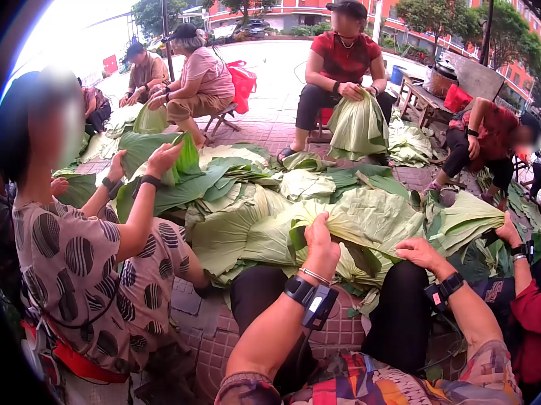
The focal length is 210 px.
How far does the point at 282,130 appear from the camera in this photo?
1.524m

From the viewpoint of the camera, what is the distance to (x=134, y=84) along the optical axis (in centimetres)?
135.6

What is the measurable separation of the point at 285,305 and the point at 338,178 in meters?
0.801

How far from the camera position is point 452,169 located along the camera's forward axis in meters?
0.742

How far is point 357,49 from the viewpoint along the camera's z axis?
0.849 m

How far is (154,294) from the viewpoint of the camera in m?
0.439

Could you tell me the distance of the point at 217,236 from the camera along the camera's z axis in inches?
30.52

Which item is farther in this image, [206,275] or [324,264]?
[206,275]

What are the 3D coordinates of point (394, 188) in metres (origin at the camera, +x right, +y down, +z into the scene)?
(0.587, -0.066, 0.859)

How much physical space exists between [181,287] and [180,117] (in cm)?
95.8

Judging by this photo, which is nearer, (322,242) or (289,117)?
(322,242)

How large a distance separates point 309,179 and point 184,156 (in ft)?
1.874

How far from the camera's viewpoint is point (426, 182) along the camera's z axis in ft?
3.561

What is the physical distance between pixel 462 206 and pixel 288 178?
793mm

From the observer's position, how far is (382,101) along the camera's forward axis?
901mm

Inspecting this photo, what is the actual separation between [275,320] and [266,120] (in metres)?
1.630

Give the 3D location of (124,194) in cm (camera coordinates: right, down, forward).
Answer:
(-48.5, -2.4, 55.9)

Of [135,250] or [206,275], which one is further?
[206,275]

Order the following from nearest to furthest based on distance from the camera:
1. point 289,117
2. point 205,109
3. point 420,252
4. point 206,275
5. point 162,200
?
point 420,252 < point 162,200 < point 206,275 < point 205,109 < point 289,117

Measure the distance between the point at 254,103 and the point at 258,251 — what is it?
164.4 centimetres

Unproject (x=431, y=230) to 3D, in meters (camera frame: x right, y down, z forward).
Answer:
(0.704, 0.128, 0.709)

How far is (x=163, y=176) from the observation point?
1.966 ft

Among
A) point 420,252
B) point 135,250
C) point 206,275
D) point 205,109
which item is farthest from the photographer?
point 205,109
